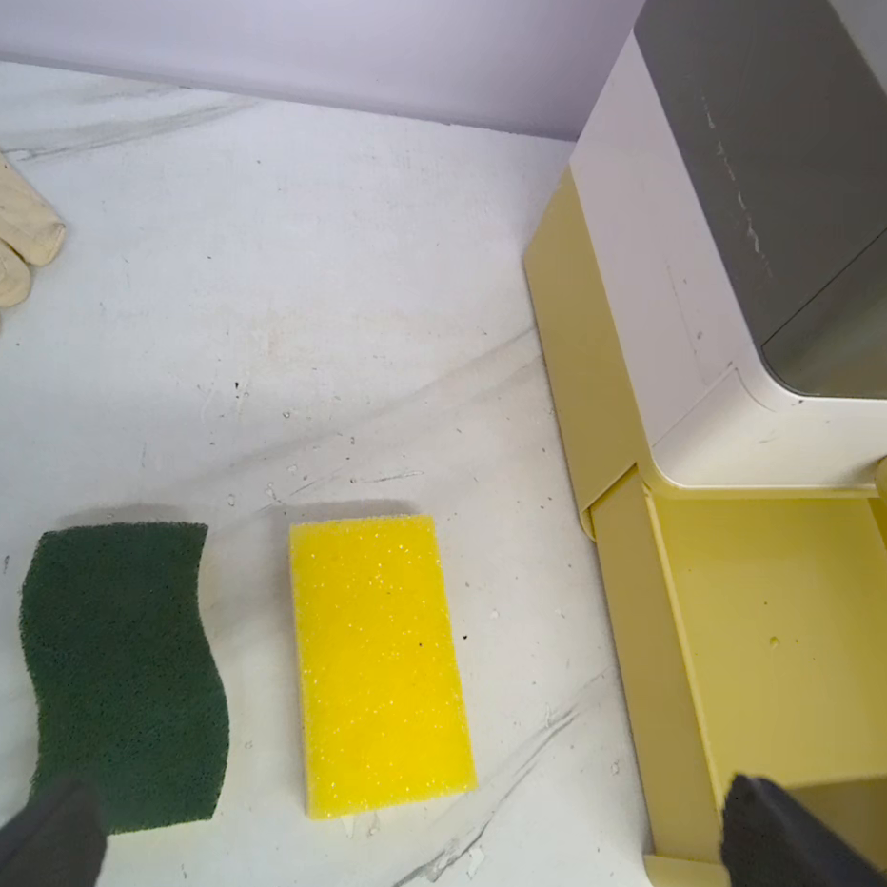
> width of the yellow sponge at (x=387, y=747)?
6.7 cm.
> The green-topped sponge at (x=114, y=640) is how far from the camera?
25.5 cm.
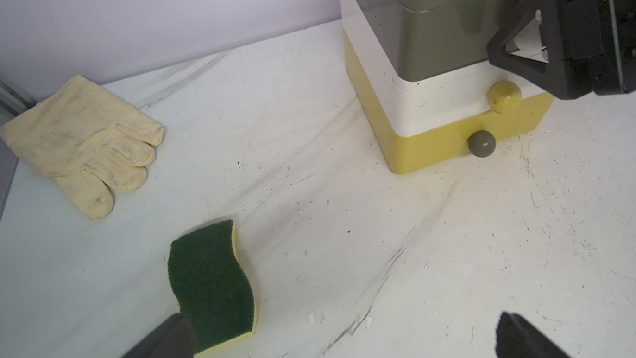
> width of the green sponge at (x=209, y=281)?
6.9 cm.
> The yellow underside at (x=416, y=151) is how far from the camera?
34.0 cm.
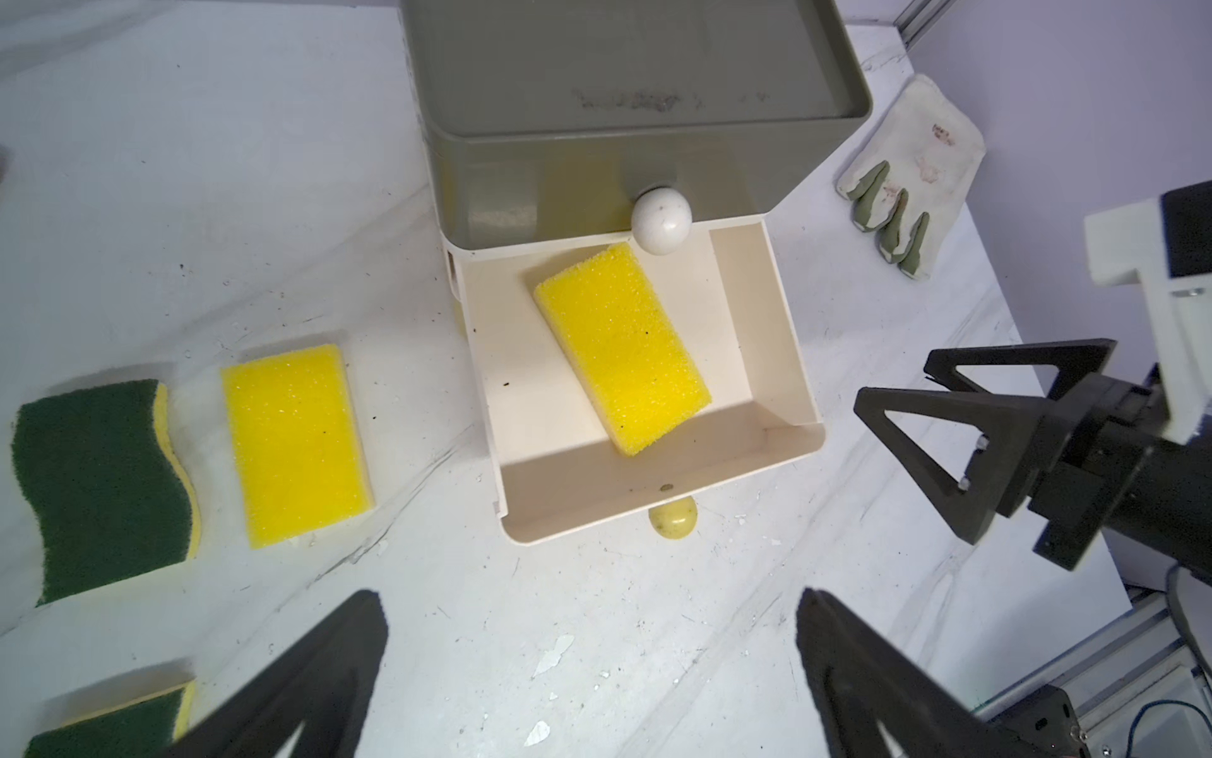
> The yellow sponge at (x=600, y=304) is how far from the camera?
27.2 cm.
